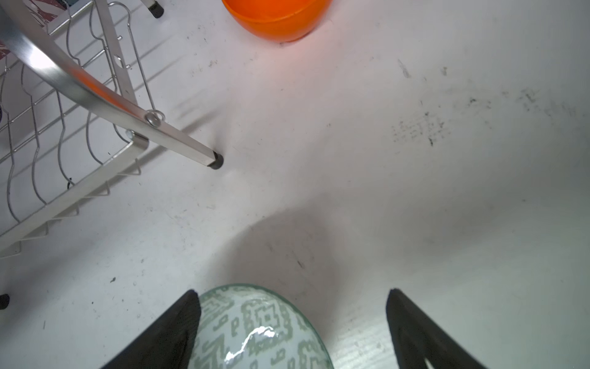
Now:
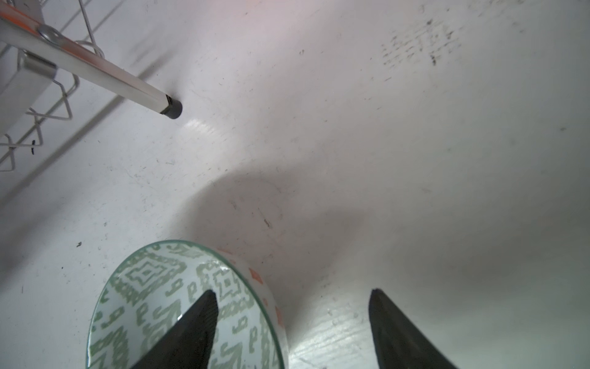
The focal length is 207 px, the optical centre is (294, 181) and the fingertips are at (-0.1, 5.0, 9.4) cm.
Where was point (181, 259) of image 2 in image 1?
[232, 298]
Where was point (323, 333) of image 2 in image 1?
[350, 362]
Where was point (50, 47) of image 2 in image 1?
[151, 128]
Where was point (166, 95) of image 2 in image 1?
[212, 150]
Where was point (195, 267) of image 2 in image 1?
[241, 304]
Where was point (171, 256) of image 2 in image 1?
[229, 295]
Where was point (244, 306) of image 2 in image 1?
[281, 339]
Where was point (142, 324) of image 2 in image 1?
[194, 358]
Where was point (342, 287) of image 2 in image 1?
[366, 321]
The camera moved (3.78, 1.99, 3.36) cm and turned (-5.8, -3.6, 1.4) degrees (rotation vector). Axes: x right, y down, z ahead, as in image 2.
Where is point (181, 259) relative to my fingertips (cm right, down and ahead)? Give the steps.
Same point in image 1: (232, 298)
Lens distortion: small
Without the rotation = (232, 298) rotated by (5.8, 3.6, -1.4) degrees = (251, 271)
Parallax in x = 251 − 181 = 70 px
Pixels from centre = 251 − 294 = -43 px
Depth = (focal length × move right − pixels from centre × move ahead) ÷ parallax = (207 × 3.78 − (-43) × 3.36) ÷ 70 = (782.46 − (-144.48)) ÷ 70 = 926.94 ÷ 70 = 13.2 cm
Right of the camera ≈ -7.2 cm
Down from the camera ≈ 4.7 cm
Offset = (right, down, depth) − fingertips = (-7.2, 4.7, 13.2) − (-0.1, 5.0, 9.4) = (-7.1, -0.3, 3.8) cm
Between the fingers? no
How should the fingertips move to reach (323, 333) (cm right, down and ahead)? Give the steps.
Same point in image 1: (350, 362)
Lens distortion: small
Without the rotation = (350, 362) rotated by (5.8, 3.6, -1.4) degrees = (363, 329)
Parallax in x = 363 − 323 = 40 px
Pixels from centre = 363 − 294 = 69 px
Depth = (focal length × move right − pixels from centre × move ahead) ÷ parallax = (207 × 3.78 − 69 × 3.36) ÷ 40 = (782.46 − 231.84) ÷ 40 = 550.62 ÷ 40 = 13.8 cm
Right of the camera ≈ 1.9 cm
Down from the camera ≈ 9.5 cm
Offset = (right, down, depth) − fingertips = (1.9, 9.5, 13.8) − (-0.1, 5.0, 9.4) = (2.0, 4.5, 4.4) cm
Between the fingers? no
